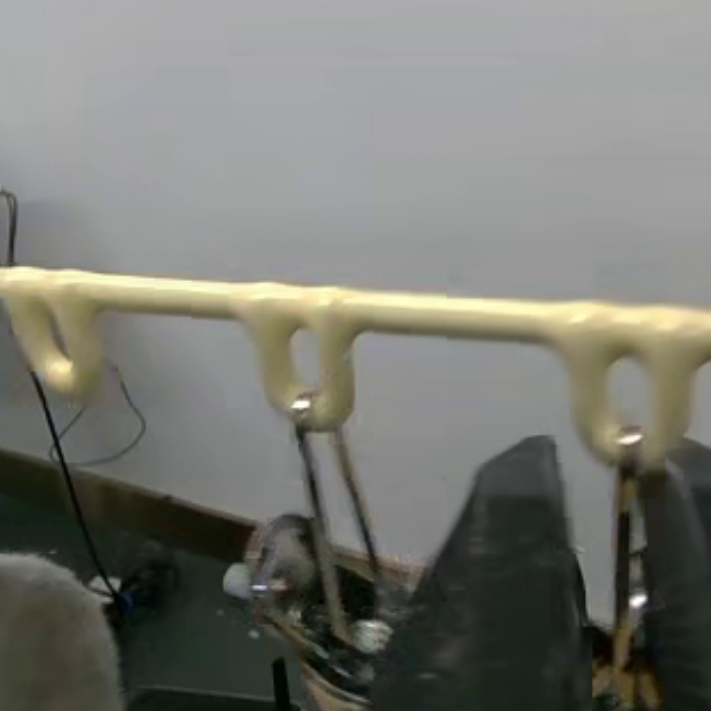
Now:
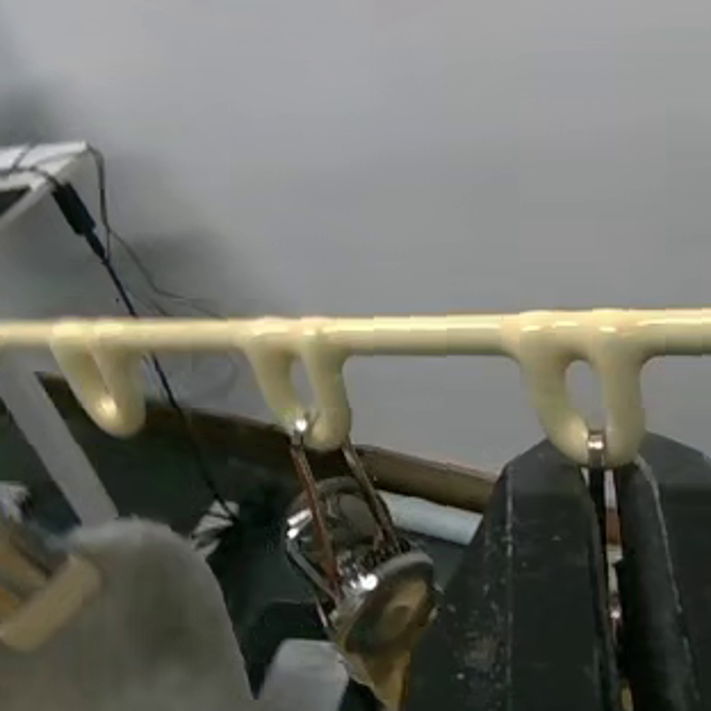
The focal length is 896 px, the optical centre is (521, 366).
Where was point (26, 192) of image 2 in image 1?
out of view
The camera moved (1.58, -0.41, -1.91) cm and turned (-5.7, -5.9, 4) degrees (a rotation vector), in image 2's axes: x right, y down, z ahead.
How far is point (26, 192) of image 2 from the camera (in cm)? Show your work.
Match in image 1: out of view, so can't triangulate
Depth ≈ 95.4 cm
